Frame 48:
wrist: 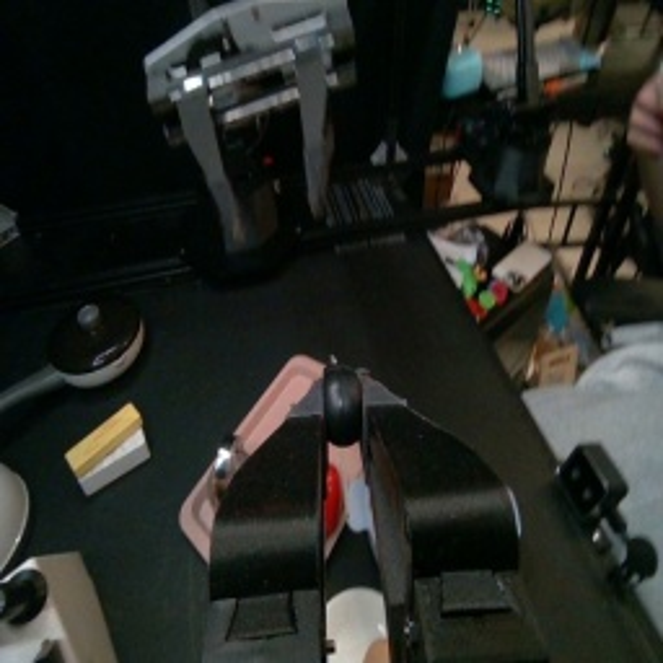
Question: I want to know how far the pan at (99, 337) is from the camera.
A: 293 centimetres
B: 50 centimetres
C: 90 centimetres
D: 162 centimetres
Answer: B

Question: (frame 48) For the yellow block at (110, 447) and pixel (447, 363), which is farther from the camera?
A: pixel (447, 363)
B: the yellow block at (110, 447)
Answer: A

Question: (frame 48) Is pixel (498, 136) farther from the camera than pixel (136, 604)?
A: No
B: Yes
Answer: B

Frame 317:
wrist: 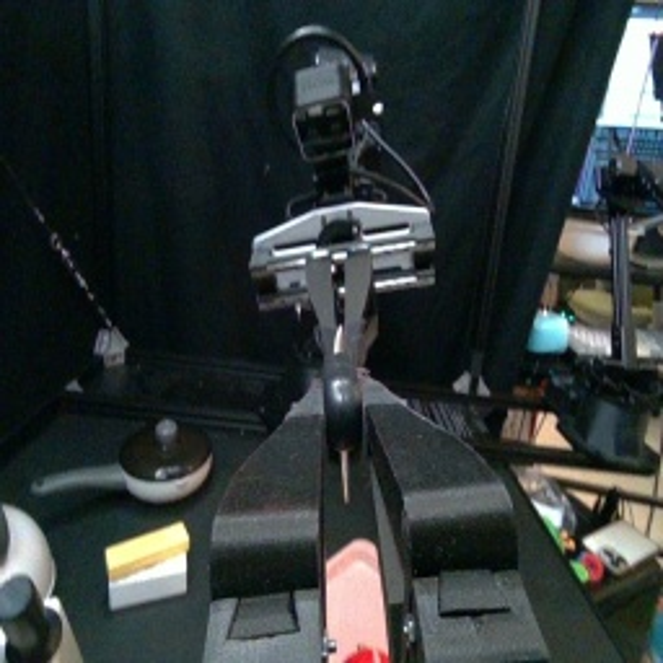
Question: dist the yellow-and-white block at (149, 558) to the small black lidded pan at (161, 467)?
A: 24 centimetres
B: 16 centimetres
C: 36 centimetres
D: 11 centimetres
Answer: D

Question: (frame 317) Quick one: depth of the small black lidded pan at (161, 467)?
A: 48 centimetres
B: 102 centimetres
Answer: A

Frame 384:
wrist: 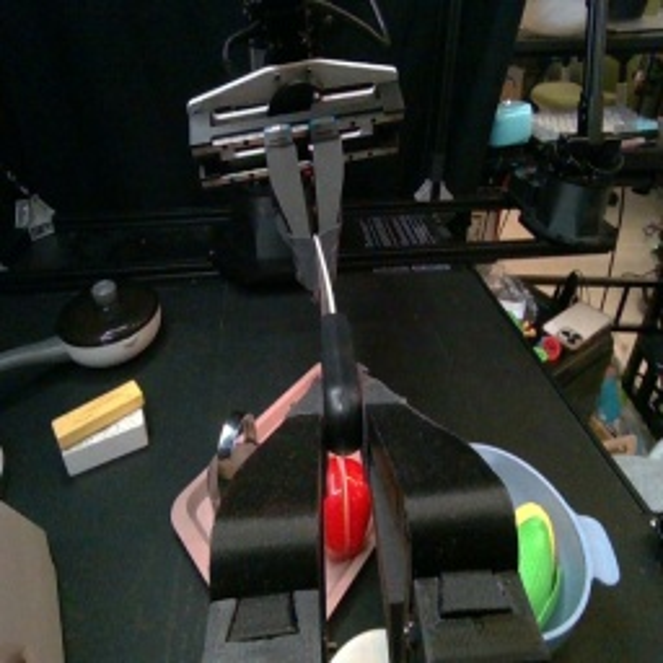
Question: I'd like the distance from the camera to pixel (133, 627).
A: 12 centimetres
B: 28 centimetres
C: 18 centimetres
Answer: B

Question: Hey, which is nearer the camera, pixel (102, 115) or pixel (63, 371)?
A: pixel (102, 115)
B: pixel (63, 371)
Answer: B

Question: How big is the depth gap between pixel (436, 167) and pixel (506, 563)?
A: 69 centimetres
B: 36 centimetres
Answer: A

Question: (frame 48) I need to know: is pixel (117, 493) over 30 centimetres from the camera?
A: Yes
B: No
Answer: A

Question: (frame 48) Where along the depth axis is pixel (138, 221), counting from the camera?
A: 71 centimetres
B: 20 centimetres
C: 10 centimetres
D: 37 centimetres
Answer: A

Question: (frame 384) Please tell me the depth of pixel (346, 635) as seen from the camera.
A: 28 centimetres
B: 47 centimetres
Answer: A

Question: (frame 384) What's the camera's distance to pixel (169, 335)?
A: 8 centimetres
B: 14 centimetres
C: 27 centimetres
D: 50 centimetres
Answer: D

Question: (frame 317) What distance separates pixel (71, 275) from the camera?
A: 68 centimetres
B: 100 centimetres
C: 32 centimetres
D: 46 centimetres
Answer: A

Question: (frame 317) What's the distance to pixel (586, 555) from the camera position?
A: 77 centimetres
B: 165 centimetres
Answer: A

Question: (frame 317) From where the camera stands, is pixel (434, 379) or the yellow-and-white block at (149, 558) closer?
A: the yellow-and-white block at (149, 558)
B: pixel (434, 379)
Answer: A

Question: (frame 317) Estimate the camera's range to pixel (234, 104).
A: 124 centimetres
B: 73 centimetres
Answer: B

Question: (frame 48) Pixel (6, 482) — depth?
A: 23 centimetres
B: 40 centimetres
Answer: B

